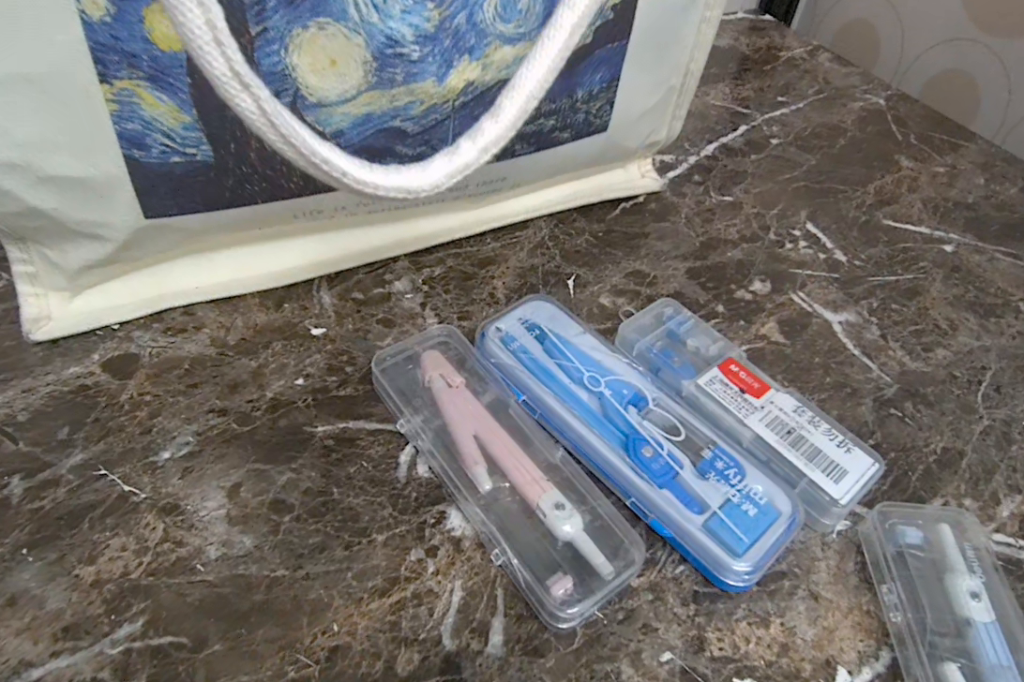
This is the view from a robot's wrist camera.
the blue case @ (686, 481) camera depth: 25 centimeters
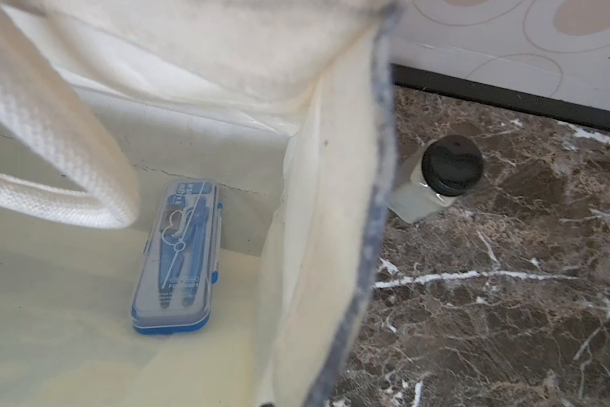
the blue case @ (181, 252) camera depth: 26 centimeters
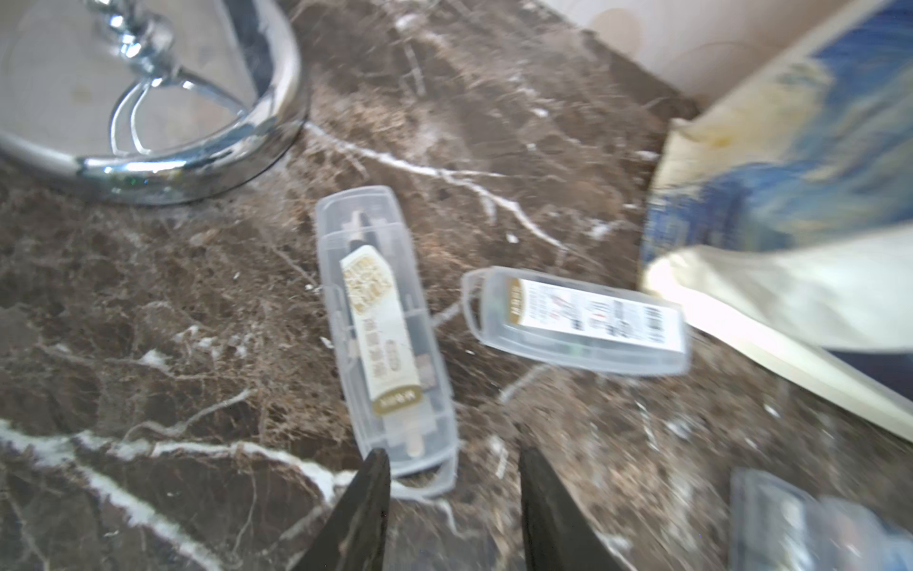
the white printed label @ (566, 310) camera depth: 17 centimeters
